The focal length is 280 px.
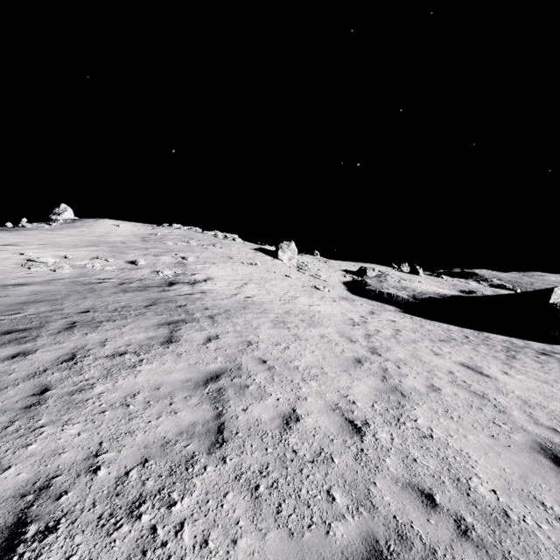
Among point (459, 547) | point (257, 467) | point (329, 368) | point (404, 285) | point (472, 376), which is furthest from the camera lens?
point (404, 285)

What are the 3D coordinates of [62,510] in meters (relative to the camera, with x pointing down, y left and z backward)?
(2.24, 2.11, -2.72)

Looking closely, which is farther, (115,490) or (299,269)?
(299,269)

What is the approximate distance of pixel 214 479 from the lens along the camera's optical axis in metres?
3.24

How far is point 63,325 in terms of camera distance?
7.98 m

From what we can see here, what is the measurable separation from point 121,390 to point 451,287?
62202mm

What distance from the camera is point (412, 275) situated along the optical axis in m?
68.9

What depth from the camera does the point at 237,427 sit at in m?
4.22

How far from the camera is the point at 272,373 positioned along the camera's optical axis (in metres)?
6.18

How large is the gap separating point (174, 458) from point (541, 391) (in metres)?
9.44

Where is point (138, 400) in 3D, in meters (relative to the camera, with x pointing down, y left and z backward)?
(2.01, 2.36, -4.67)

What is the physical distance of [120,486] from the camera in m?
3.04

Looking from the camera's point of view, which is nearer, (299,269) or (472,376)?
(472,376)

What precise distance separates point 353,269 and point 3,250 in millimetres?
46786

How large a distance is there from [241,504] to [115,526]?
1.18 metres

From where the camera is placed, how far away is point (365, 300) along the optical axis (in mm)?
28656

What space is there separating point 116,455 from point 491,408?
704cm

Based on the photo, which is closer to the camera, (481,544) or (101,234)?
(481,544)

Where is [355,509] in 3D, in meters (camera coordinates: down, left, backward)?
(2.47, -0.82, -3.02)

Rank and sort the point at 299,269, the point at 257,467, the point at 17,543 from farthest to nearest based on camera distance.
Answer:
1. the point at 299,269
2. the point at 257,467
3. the point at 17,543

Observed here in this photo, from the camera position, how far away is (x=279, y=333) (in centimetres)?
957

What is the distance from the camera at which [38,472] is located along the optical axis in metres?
3.12

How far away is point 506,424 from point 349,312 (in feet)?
41.8
